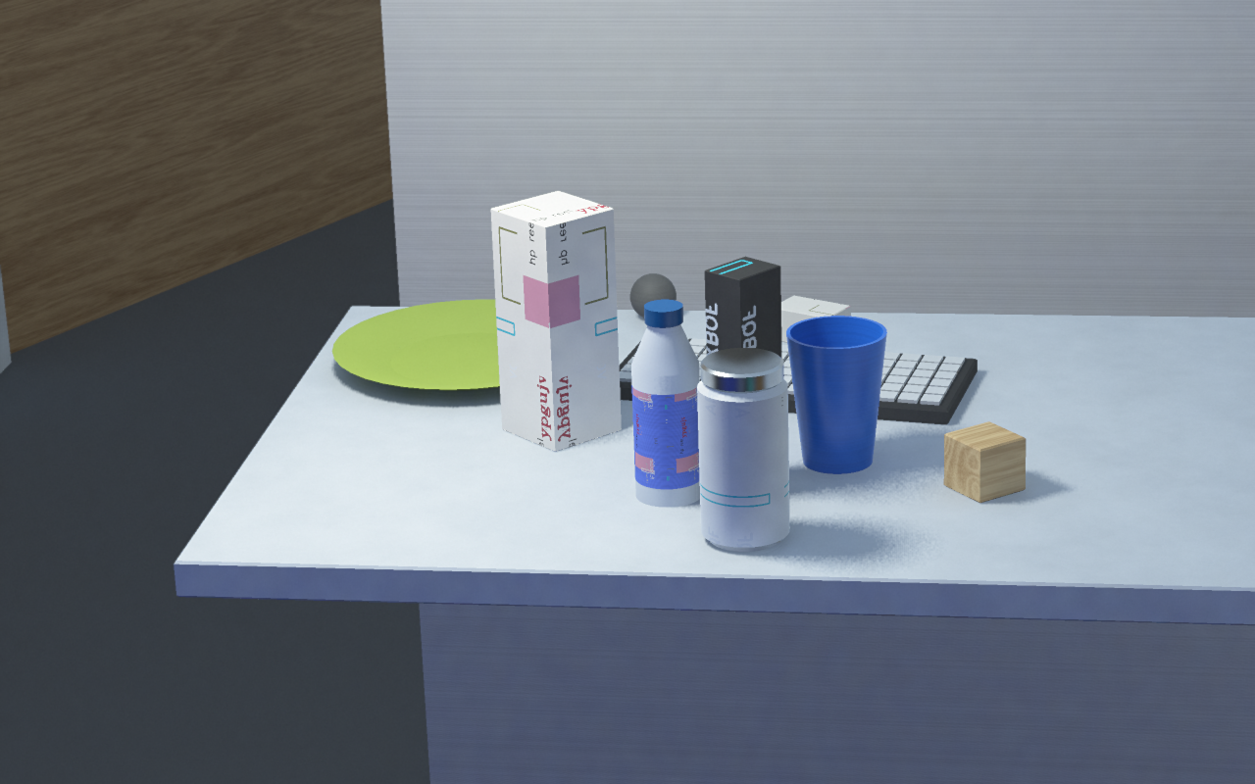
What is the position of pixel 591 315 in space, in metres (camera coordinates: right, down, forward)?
(-0.029, -0.063, 2.384)

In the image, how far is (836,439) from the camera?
2318mm

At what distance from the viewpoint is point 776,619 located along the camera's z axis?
3.098 meters

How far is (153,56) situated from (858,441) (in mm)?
3522

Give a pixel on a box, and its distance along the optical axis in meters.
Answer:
(557, 319), 2.362 meters

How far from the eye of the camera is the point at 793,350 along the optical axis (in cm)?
230.7

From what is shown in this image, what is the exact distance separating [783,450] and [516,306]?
12.45 inches

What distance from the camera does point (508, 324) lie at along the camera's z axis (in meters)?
2.403

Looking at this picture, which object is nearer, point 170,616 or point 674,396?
point 674,396

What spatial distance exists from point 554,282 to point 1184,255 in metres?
0.822

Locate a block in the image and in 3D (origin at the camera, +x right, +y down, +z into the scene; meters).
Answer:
(984,462), at (0.275, 0.054, 2.255)

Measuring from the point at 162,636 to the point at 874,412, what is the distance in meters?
2.128

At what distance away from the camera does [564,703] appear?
3167mm

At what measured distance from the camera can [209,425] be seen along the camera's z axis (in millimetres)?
5037

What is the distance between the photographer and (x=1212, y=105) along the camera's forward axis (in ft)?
9.328

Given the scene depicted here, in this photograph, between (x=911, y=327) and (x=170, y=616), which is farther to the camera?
(x=170, y=616)

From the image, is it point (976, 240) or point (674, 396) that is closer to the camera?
point (674, 396)

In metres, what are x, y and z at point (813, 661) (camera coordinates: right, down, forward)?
(0.197, 0.285, 3.109)

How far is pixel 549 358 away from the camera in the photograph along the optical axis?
2.369 m
